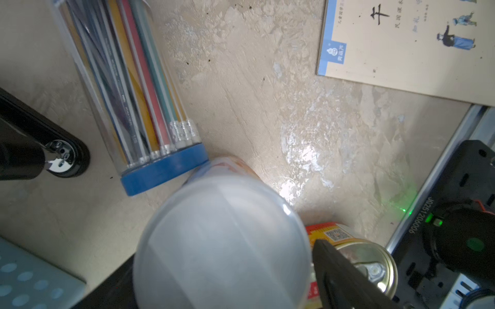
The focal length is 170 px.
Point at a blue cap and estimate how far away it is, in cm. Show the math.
Position in the image: (153, 174)
Opposite edges: (160, 159), (169, 179)
Apparent size = √((169 - 160)² + (179 - 159)²) = 22 px
Actual size ≈ 1.3 cm
Distance from the camera = focal length × actual size / apparent size = 170 × 1.3 / 22 = 10.0 cm
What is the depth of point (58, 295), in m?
0.15
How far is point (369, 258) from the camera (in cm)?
15.0
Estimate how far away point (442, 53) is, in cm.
18.9
